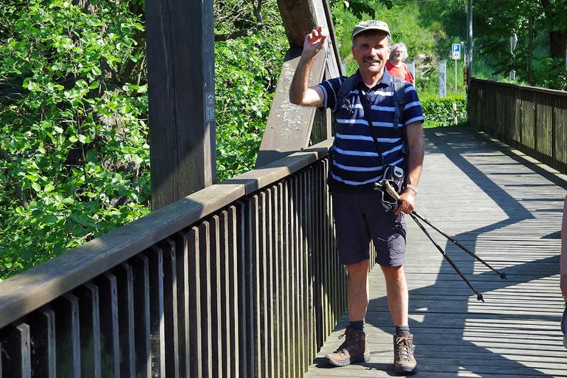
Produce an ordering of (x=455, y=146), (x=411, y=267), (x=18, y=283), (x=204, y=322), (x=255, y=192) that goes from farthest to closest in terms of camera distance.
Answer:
(x=455, y=146)
(x=411, y=267)
(x=255, y=192)
(x=204, y=322)
(x=18, y=283)

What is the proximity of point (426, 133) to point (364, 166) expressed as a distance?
19892mm

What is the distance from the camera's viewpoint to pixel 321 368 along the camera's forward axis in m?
4.70

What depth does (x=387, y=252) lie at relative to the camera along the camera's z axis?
4496 mm

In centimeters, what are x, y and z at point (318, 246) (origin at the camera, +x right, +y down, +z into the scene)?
(19, 32, 499)

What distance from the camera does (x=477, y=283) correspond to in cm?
661

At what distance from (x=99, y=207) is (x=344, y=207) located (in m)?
4.08

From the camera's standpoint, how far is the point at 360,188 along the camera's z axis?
4473 millimetres

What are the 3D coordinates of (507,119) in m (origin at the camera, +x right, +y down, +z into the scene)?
(4.67, -1.44, 18.78)

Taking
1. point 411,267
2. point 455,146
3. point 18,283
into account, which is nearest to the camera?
point 18,283

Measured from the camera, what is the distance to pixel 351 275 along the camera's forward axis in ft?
15.6

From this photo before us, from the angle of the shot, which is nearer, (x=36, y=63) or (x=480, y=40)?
(x=36, y=63)

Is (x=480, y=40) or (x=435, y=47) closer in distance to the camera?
(x=480, y=40)

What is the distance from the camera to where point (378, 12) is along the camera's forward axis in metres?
56.8

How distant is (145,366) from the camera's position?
2.34 m

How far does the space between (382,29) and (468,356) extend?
1836mm

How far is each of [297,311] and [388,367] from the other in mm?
613

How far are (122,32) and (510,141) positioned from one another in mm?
11652

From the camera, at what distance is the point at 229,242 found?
3232mm

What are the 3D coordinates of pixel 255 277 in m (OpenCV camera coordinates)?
(-0.11, 0.36, 3.60)

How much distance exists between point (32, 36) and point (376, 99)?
199 inches

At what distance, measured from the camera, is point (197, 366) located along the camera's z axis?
110 inches
